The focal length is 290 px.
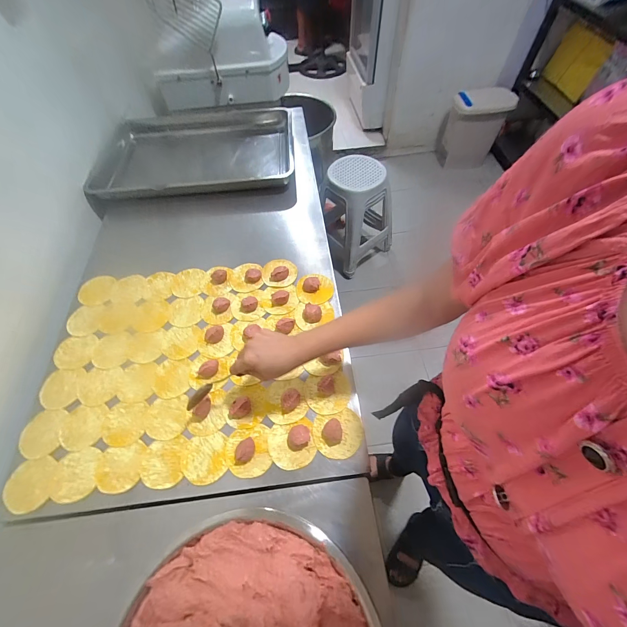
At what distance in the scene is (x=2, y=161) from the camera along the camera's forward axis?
2.795ft

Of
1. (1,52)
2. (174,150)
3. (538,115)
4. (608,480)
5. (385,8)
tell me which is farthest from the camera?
(538,115)

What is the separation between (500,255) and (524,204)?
0.134 feet

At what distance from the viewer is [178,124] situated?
0.984 m

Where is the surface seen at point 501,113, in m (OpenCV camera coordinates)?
(1.101, -1.173, 1.690)

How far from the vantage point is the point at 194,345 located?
593mm

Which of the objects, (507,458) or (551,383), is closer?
(551,383)

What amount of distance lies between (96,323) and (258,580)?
58.9 cm

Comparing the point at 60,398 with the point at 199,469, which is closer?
the point at 199,469

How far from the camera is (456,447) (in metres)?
0.328

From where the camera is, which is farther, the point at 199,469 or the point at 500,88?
the point at 500,88

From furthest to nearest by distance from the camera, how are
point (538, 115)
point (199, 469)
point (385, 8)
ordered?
point (538, 115)
point (385, 8)
point (199, 469)

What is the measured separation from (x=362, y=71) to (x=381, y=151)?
2.449 ft

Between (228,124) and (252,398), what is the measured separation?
957 millimetres

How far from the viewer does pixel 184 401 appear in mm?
534

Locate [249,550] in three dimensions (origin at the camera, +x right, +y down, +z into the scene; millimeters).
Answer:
(-71, 264, 320)

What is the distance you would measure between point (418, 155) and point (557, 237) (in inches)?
87.44

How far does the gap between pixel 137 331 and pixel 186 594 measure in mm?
475

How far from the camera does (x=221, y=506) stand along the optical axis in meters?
0.455

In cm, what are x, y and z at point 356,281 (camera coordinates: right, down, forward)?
(24.5, -17.8, 162.3)

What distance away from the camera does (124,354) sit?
0.590 meters

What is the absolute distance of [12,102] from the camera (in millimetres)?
785

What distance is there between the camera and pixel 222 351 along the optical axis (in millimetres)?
583
